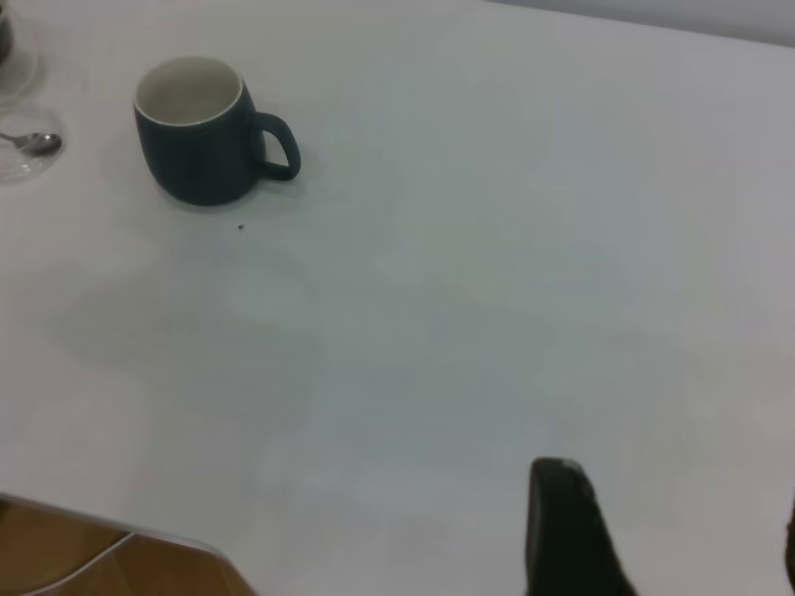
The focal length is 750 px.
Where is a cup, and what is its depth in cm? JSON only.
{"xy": [200, 123], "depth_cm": 52.9}
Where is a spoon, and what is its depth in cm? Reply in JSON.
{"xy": [40, 143], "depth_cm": 64.0}
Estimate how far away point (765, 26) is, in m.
0.694
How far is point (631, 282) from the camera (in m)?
0.548
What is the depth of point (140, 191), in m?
0.611
